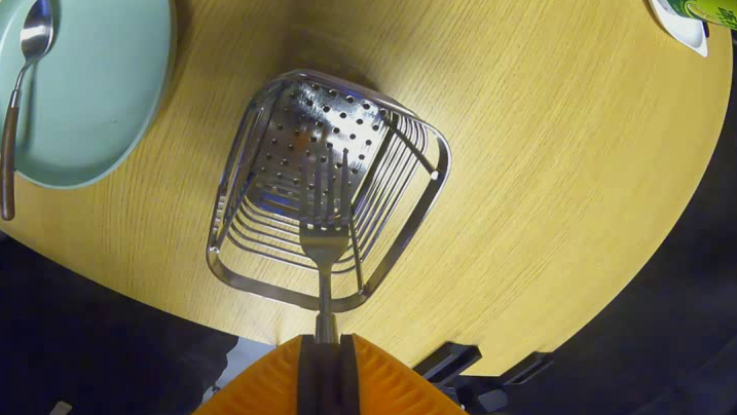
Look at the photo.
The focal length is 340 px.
farther from camera: the pale green plate at <108, 73> or point <604, 226>?
Answer:
Point <604, 226>.
